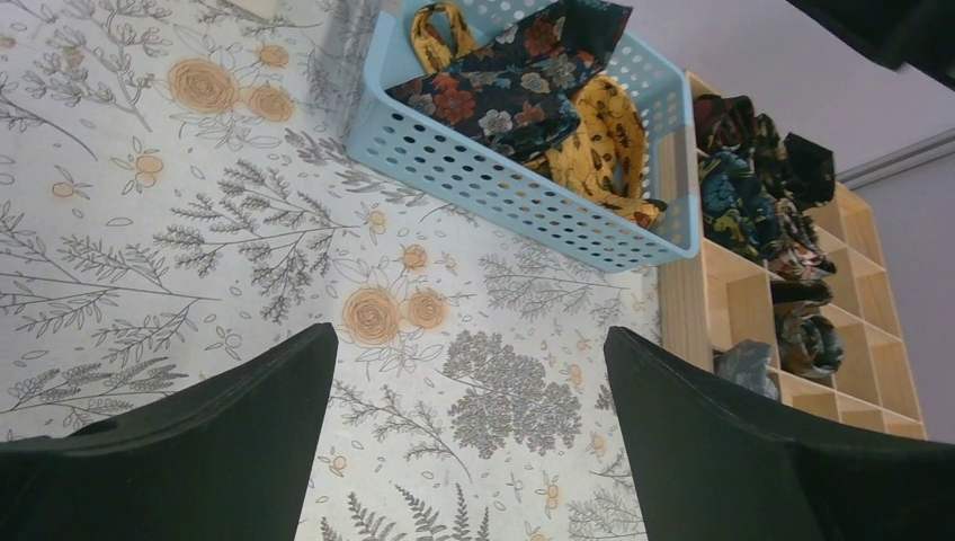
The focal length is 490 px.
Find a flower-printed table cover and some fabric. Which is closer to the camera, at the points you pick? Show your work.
Flower-printed table cover: pixel (201, 231), depth ≈ 28.2 cm
Fabric: pixel (741, 225), depth ≈ 47.0 cm
Comparison: 28.2 < 47.0
Closer: flower-printed table cover
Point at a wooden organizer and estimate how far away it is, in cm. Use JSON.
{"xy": [869, 389], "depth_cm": 59.7}
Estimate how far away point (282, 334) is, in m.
0.290
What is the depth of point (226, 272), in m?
0.283
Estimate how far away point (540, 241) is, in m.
0.419
